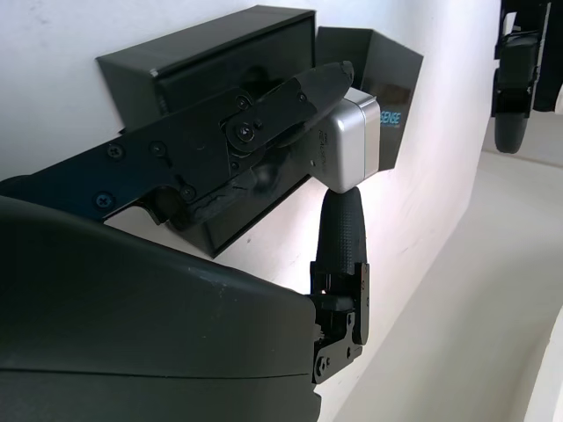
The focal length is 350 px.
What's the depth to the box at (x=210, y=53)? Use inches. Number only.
4.7
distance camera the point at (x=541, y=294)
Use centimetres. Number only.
94.5
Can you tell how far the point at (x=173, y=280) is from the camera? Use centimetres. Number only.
6.2
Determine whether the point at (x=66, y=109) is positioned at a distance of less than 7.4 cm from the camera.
no
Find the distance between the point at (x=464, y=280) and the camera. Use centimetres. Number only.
103.3
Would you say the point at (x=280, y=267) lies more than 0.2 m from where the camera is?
yes
